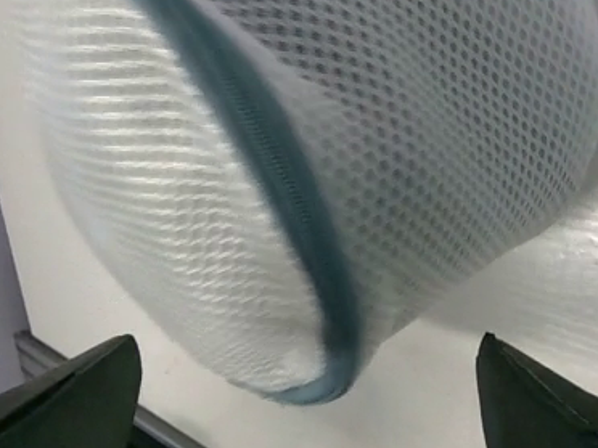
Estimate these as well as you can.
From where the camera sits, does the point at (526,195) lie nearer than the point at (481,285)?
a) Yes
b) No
a
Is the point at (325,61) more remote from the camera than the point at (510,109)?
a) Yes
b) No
b
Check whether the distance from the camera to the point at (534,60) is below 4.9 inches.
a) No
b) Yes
a
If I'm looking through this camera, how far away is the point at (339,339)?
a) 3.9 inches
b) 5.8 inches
b
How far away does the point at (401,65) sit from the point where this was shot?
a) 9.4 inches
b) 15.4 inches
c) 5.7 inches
c
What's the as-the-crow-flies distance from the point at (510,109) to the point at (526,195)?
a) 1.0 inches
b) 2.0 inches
a
